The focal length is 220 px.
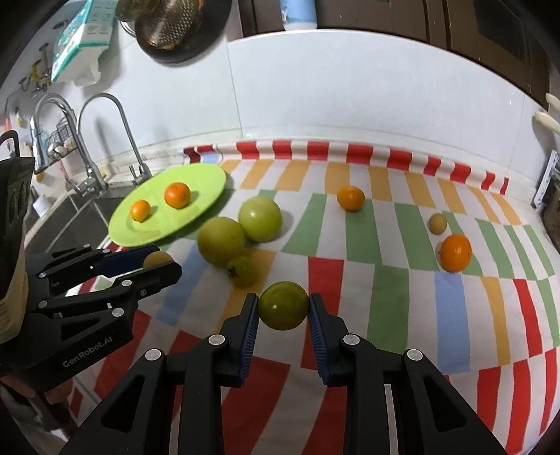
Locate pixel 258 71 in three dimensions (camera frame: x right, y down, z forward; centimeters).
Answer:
(-4.2, -29.5, 28.8)

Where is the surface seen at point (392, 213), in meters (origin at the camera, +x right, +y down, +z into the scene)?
(0.142, -0.035, 0.253)

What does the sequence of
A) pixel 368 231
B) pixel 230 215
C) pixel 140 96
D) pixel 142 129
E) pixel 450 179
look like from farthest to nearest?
pixel 142 129 > pixel 140 96 > pixel 450 179 > pixel 230 215 > pixel 368 231

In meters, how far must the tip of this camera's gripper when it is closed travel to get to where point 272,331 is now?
0.054

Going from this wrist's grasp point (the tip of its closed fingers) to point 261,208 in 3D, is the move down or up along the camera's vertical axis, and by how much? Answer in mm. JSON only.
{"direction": "up", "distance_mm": 70}

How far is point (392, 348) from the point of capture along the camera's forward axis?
0.466 feet

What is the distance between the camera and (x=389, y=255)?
208 millimetres

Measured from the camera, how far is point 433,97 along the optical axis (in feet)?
0.771

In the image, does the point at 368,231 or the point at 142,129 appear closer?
the point at 368,231

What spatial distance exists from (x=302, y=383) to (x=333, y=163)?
340mm

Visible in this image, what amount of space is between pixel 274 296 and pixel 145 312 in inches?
6.45

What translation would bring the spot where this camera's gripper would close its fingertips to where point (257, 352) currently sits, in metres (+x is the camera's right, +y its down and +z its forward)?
(-0.021, 0.051, 0.025)

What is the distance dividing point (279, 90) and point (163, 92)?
266 millimetres

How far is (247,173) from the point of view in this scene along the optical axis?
1.181 ft

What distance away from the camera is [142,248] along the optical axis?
0.490 feet

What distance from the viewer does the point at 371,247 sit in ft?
0.714

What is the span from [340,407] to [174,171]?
44.4 cm

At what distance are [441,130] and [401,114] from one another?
84mm

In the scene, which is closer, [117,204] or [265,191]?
[265,191]

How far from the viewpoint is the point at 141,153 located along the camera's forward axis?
0.462 meters

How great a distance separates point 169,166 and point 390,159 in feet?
1.585

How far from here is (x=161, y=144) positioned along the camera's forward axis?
0.441 meters

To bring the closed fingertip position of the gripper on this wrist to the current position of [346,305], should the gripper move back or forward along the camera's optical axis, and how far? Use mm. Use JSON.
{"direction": "forward", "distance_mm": 47}

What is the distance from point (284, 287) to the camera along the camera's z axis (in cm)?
11.3

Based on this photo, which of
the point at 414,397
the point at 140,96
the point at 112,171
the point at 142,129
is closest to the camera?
the point at 414,397

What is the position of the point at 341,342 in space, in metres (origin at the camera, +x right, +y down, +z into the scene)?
(0.023, 0.040, 0.076)

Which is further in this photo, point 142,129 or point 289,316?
point 142,129
